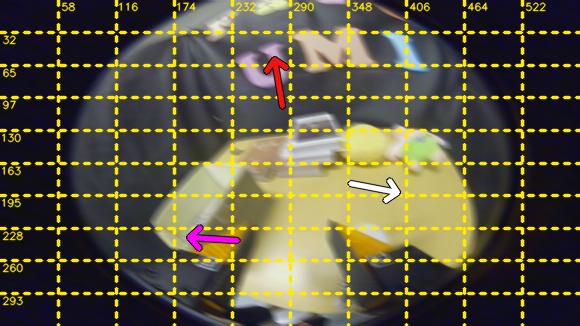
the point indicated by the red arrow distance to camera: 0.598 m
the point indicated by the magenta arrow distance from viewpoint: 0.303 m
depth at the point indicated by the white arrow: 0.330 m
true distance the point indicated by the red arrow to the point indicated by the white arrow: 0.895 m
